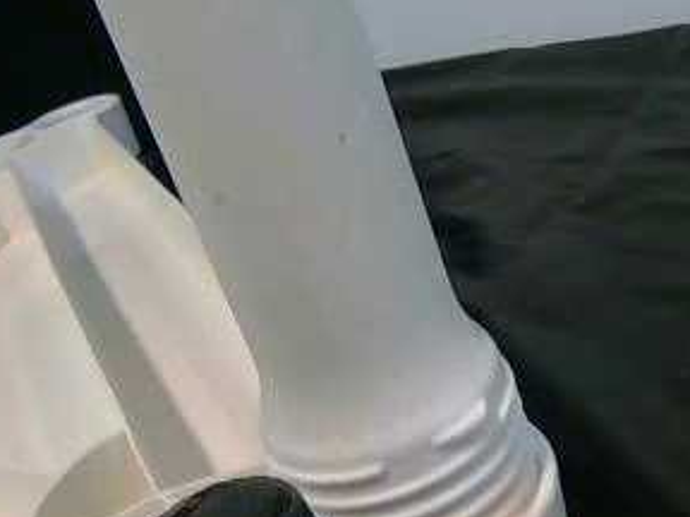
The scene depth at point (660,360) is 0.278 metres.
From point (497,439) to point (660,360) it is 0.123 metres.
From point (358,276) to point (688,386) it is 0.145 metres.
As far as I can tell, point (497,439) is 0.174 metres from the camera.
Point (358,276) appears at a camera distance of 0.157 metres.
